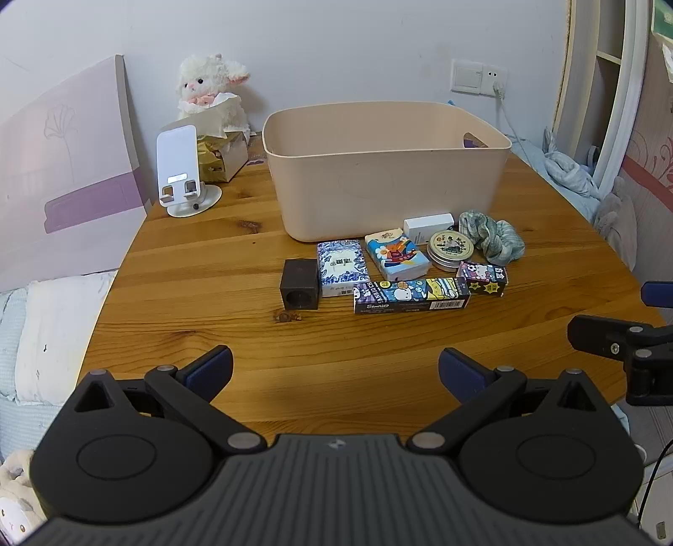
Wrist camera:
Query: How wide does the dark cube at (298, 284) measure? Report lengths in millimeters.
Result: 36
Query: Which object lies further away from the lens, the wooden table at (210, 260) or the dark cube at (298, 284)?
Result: wooden table
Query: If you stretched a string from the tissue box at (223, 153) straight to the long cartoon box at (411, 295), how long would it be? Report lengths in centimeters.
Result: 39.1
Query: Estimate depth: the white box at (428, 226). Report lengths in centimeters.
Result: 34.5
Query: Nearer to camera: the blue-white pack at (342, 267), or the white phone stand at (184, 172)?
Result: blue-white pack
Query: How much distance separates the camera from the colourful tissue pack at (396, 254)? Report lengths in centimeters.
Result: 32.1
